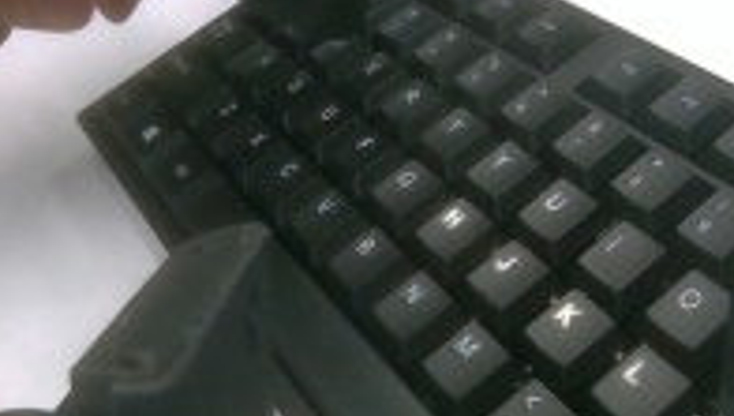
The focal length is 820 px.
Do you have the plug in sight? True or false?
false

